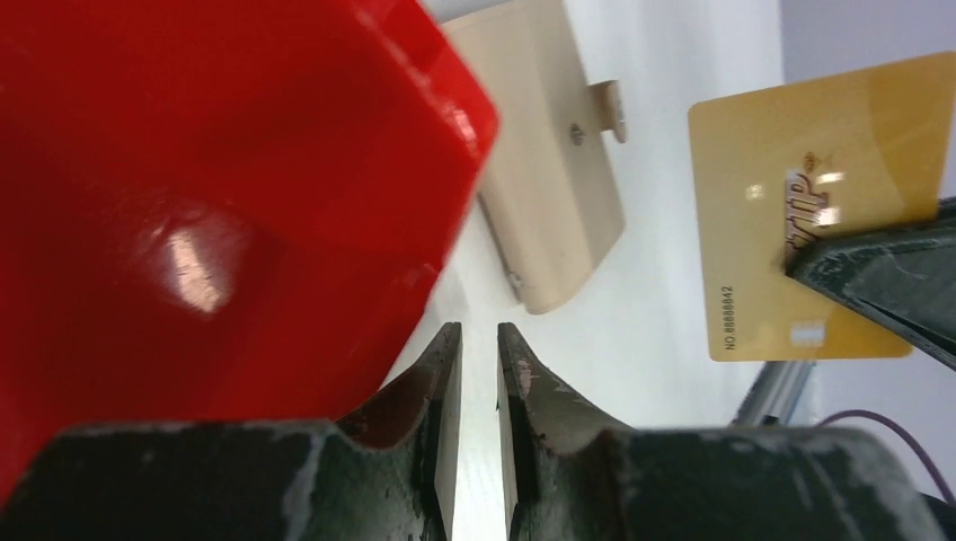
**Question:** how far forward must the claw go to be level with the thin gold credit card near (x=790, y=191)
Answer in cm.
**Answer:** Around 1.5 centimeters to go.

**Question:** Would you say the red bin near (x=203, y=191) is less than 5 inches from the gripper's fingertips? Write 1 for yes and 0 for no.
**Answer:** 1

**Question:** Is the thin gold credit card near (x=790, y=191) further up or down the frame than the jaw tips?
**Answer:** The thin gold credit card near (x=790, y=191) is further up in the frame.

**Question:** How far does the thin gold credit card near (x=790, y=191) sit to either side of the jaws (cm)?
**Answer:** Probably 8.1 centimeters right.

